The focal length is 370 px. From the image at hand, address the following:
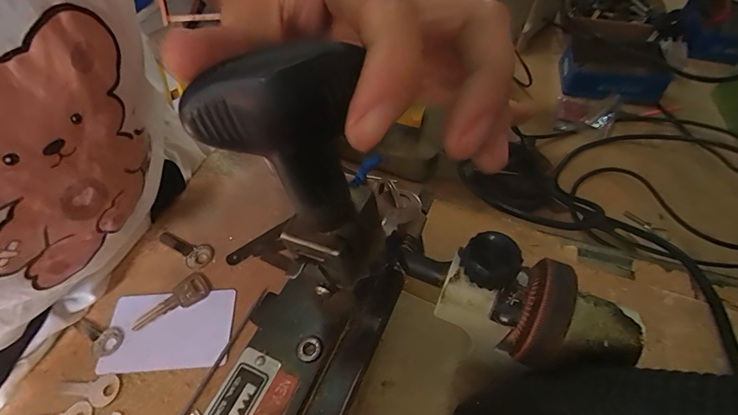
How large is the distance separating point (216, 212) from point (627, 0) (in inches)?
33.05

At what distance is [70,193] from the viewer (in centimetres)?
17.5

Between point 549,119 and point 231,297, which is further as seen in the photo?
point 549,119

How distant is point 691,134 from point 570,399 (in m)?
0.583

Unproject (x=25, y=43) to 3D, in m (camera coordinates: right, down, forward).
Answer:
(-0.122, -0.058, 0.134)

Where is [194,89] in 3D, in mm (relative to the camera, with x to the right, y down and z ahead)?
(-43, -29, 92)

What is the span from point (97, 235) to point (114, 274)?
0.096 metres

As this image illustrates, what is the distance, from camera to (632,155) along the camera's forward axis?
0.547m

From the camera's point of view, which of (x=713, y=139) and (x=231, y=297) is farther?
(x=713, y=139)

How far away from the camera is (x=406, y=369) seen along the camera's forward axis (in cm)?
20.1

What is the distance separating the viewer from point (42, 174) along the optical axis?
0.514ft

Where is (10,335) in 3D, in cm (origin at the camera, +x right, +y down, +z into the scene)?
(-20.9, 7.5, 21.9)

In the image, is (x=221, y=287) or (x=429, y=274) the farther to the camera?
(x=221, y=287)

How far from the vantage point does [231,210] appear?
1.061 ft

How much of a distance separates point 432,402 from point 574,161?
1.524ft

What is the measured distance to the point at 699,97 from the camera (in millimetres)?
546

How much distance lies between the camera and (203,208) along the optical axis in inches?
12.78

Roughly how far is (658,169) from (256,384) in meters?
0.621

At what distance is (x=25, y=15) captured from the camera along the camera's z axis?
13.1 cm

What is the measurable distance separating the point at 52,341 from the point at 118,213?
121 millimetres

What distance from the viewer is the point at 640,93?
587mm

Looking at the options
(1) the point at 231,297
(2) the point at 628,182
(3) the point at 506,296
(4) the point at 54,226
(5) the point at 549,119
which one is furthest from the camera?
(5) the point at 549,119

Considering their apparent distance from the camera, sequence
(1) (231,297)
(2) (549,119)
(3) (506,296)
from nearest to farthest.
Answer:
(3) (506,296) < (1) (231,297) < (2) (549,119)
